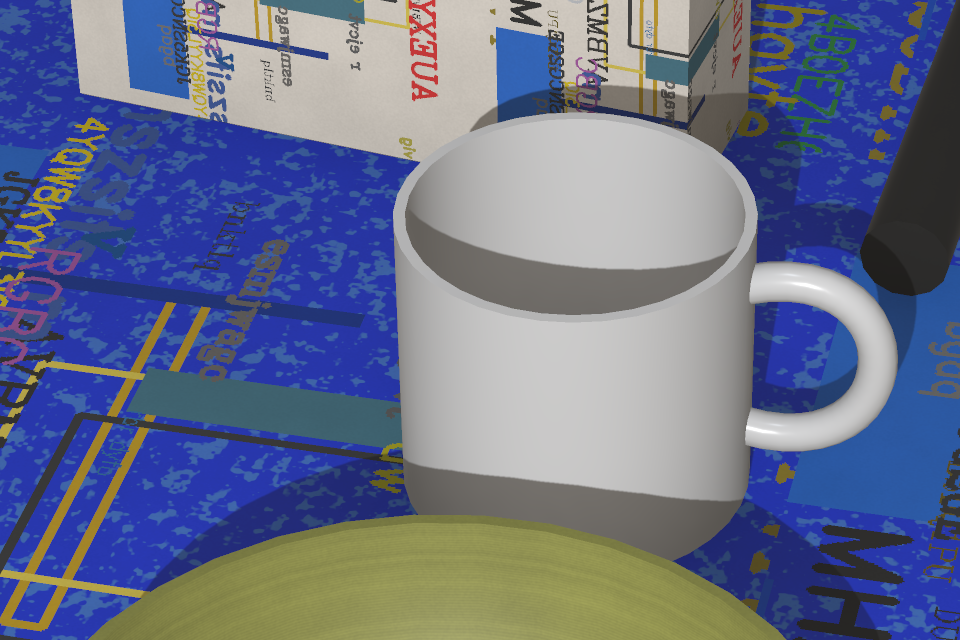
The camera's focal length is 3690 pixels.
Which is closer: the mug near x=607, y=385, pixel x=482, y=112? Answer: the mug near x=607, y=385
Which is closer: pixel x=371, y=596, pixel x=303, y=279? Answer: pixel x=371, y=596
Depth reading at pixel x=128, y=37, in centimeters? Roughly is fine. Answer: 109 cm
How far does the mug near x=607, y=385 sit from pixel x=297, y=87, in centimeters? Roughly is fine. Answer: 22 cm
Pixel x=128, y=37 to pixel x=303, y=279, how far, in centimeters? Roughly is fine. Answer: 11 cm
